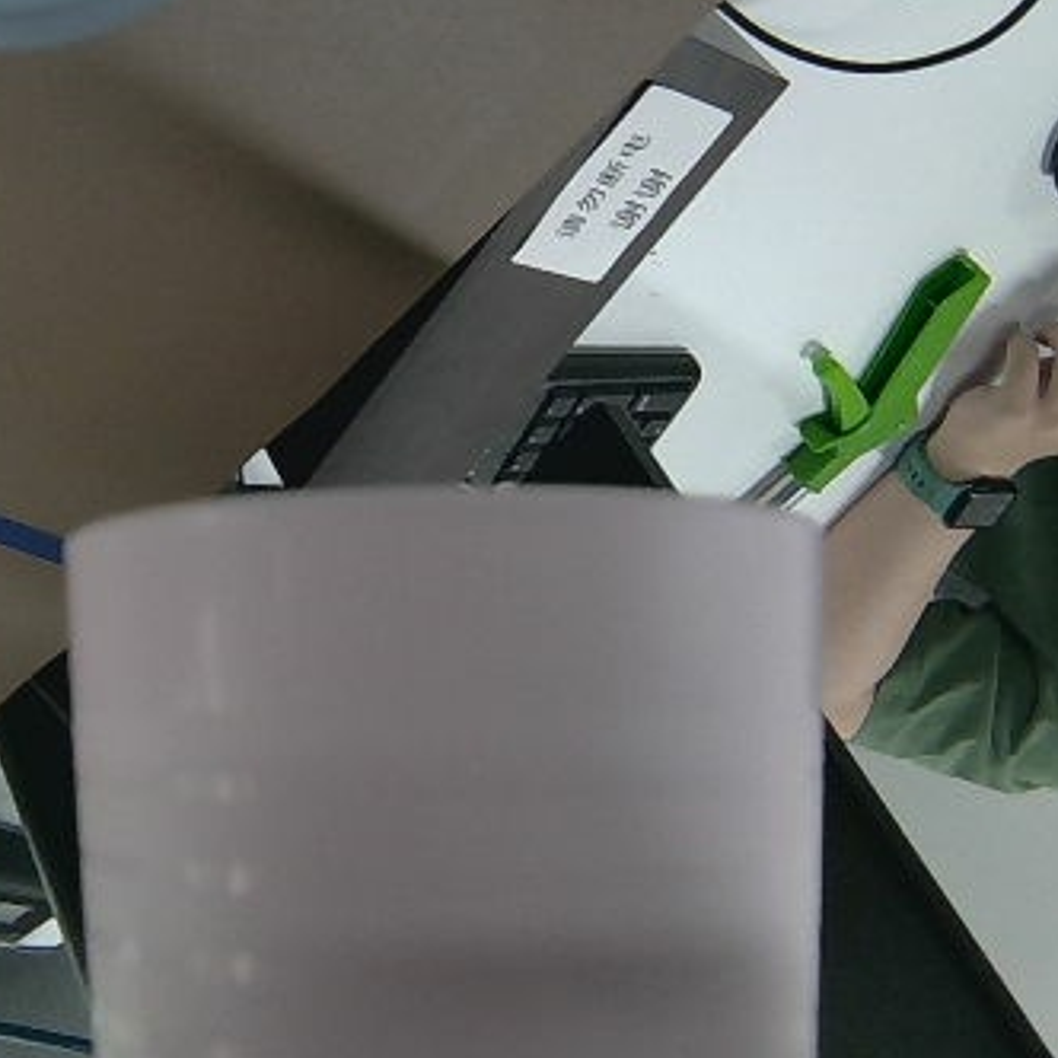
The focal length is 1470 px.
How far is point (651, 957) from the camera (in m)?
0.111
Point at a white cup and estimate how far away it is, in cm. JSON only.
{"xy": [450, 766], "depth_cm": 10.9}
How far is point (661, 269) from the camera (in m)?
0.686
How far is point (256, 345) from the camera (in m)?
0.445
